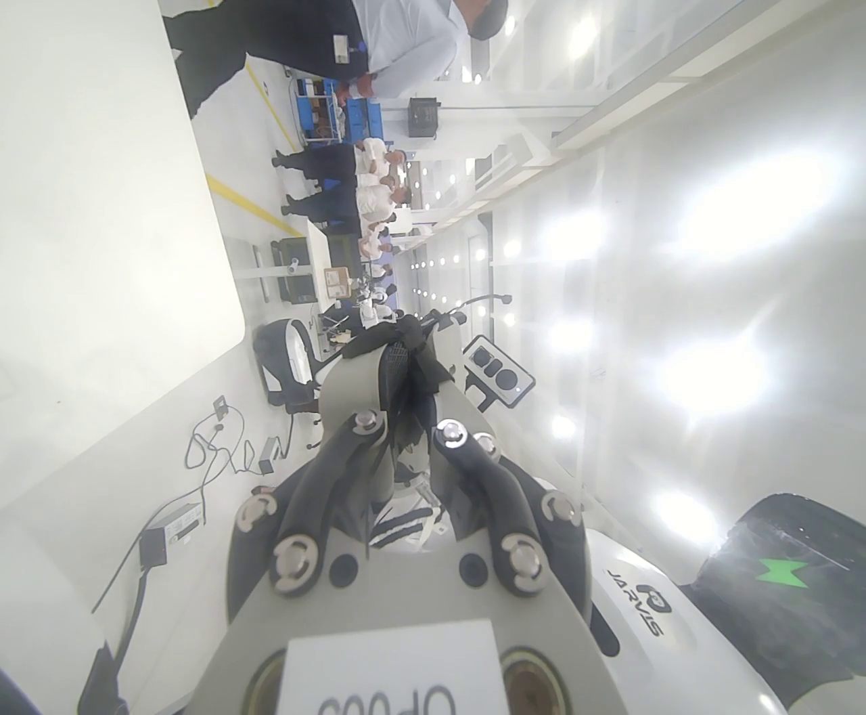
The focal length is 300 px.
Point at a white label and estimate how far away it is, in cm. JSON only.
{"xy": [443, 669], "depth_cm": 4.8}
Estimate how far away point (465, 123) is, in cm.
504.5
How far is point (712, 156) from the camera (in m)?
3.372
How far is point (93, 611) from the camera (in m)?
0.901
